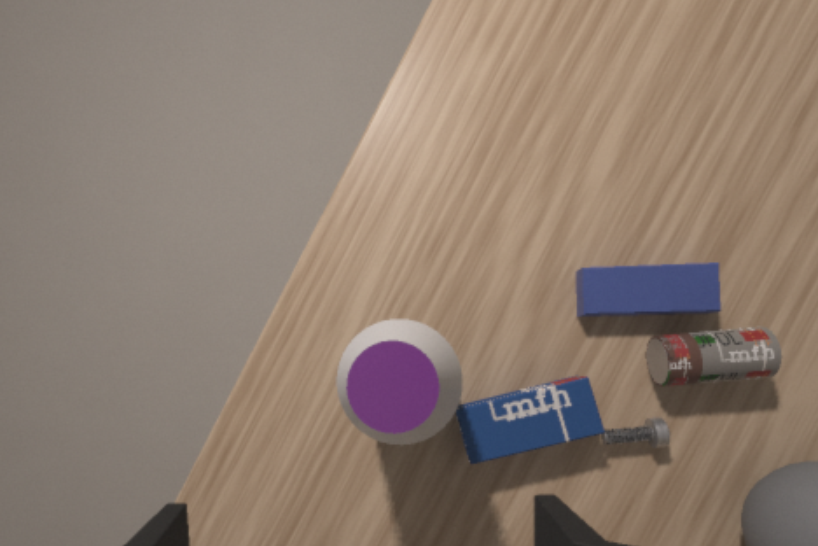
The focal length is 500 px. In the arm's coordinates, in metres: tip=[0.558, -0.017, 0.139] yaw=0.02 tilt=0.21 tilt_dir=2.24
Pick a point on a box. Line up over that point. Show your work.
Box: pixel (528, 419)
Where the gripper would land: (394, 438)
Error right in the image ~ 0.071 m
Error up in the image ~ 0.013 m
Image right, in the arm's axes = (cos(yaw), sin(yaw)) = (cos(0.02), sin(0.02)) = (1.000, 0.020)
Image up, in the arm's axes = (-sin(yaw), cos(yaw)) = (-0.020, 1.000)
Move = error right * image right + error up * image up = 0.071 * (1.000, 0.020) + 0.013 * (-0.020, 1.000) = (0.071, 0.014) m
Goal = tip + move = (0.558, -0.017) + (0.071, 0.014) = (0.629, -0.003) m
Length of the move = sqrt(0.071**2 + 0.014**2) = 0.072 m
Lined up before the move (within 0.02 m)? 0.072 >= 0.02, so no
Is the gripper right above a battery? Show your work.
Battery: pixel (714, 356)
Where the gripper would land: (394, 438)
Error right in the image ~ 0.158 m
Error up in the image ~ 0.042 m
Image right, in the arm's axes = (cos(yaw), sin(yaw)) = (cos(0.02), sin(0.02)) = (1.000, 0.020)
Image up, in the arm's axes = (-sin(yaw), cos(yaw)) = (-0.020, 1.000)
Move = error right * image right + error up * image up = 0.158 * (1.000, 0.020) + 0.042 * (-0.020, 1.000) = (0.157, 0.045) m
Goal = tip + move = (0.558, -0.017) + (0.157, 0.045) = (0.715, 0.028) m
Length of the move = sqrt(0.157**2 + 0.045**2) = 0.163 m
Lined up (within 0.02 m)? 0.163 >= 0.02, so no
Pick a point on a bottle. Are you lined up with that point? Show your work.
Bottle: pixel (399, 382)
Where the gripper would land: (394, 438)
Error right in the image ~ 0.011 m
Error up in the image ~ 0.037 m
Image right, in the arm's axes = (cos(yaw), sin(yaw)) = (cos(0.02), sin(0.02)) = (1.000, 0.020)
Image up, in the arm's axes = (-sin(yaw), cos(yaw)) = (-0.020, 1.000)
Move = error right * image right + error up * image up = 0.011 * (1.000, 0.020) + 0.037 * (-0.020, 1.000) = (0.010, 0.037) m
Goal = tip + move = (0.558, -0.017) + (0.010, 0.037) = (0.568, 0.020) m
Length of the move = sqrt(0.010**2 + 0.037**2) = 0.038 m
Lined up (within 0.02 m)? 0.038 >= 0.02, so no
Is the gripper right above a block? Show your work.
Block: pixel (649, 289)
Where the gripper would land: (394, 438)
Error right in the image ~ 0.136 m
Error up in the image ~ 0.077 m
Image right, in the arm's axes = (cos(yaw), sin(yaw)) = (cos(0.02), sin(0.02)) = (1.000, 0.020)
Image up, in the arm's axes = (-sin(yaw), cos(yaw)) = (-0.020, 1.000)
Move = error right * image right + error up * image up = 0.136 * (1.000, 0.020) + 0.077 * (-0.020, 1.000) = (0.134, 0.080) m
Goal = tip + move = (0.558, -0.017) + (0.134, 0.080) = (0.692, 0.063) m
Length of the move = sqrt(0.134**2 + 0.080**2) = 0.156 m
Lined up (within 0.02 m)? 0.156 >= 0.02, so no
